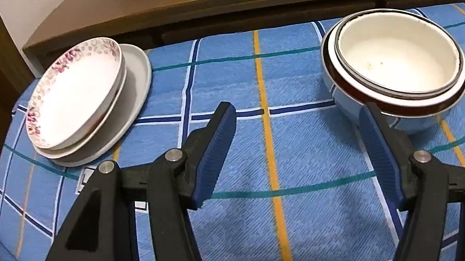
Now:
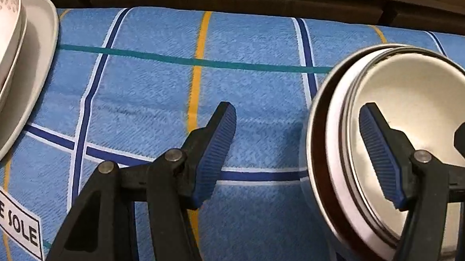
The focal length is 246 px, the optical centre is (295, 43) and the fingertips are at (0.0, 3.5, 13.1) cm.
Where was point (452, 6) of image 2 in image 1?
out of view
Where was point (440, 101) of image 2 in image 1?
[414, 41]
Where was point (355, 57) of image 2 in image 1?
[338, 24]
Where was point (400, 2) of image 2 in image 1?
out of view
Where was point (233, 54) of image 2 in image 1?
[278, 47]
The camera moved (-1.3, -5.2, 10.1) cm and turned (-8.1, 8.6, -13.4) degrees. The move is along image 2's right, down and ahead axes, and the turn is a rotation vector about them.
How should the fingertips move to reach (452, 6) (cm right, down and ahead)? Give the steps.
In image 1: out of view, so can't triangulate
Depth ~ 25.9 cm
Right of the camera ~ 19.6 cm
Down from the camera ~ -4.5 cm
From the fingertips = (right, down, depth) - fingertips = (19.6, -4.5, 25.9) - (0.0, 3.5, 13.1) = (19.6, -8.0, 12.8) cm
Would the fingertips close on that exact spot? no
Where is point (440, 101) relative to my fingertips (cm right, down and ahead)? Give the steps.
In image 1: (414, 41)
Lens distortion: too large to triangulate
Depth ~ 13.2 cm
Right of the camera ~ 9.1 cm
Down from the camera ~ 3.6 cm
From the fingertips = (right, down, depth) - fingertips = (9.1, 3.6, 13.2) - (0.0, 3.5, 13.1) = (9.1, 0.1, 0.1) cm
Would the fingertips close on that exact spot? no
